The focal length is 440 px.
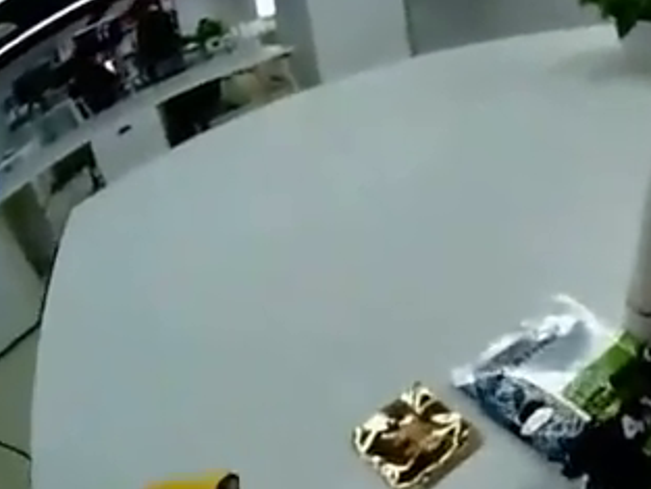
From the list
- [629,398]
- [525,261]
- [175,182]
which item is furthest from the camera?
[175,182]

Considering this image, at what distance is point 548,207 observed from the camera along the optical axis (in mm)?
407

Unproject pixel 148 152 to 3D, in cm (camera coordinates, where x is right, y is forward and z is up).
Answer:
(-94.3, 212.4, 46.9)

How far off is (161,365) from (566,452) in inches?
13.59

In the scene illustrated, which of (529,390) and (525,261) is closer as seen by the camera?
(529,390)

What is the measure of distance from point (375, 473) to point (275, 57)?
7.755 ft

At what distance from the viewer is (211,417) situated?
0.317 metres

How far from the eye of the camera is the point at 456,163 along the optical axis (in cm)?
53.8

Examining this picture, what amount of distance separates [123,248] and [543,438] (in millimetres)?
618

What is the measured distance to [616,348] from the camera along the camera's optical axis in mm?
242

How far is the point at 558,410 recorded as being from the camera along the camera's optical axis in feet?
0.741

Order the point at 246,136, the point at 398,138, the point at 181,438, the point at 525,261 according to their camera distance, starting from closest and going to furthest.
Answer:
1. the point at 181,438
2. the point at 525,261
3. the point at 398,138
4. the point at 246,136

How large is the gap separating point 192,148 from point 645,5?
1040mm

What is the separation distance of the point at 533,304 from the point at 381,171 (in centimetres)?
31.1

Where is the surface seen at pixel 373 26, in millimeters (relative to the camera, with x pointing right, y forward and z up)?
(211, 2625, 1414)

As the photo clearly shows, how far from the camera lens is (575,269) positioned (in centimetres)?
32.2

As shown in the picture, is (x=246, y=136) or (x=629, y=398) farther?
(x=246, y=136)

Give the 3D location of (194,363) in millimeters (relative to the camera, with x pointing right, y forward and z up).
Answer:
(-122, 372, -98)

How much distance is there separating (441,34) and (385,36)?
598 millimetres

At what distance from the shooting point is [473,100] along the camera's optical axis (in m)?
0.743

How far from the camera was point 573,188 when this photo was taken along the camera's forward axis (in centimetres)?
42.2

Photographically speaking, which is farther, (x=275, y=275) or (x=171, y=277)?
(x=171, y=277)

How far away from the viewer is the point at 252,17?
4803 mm
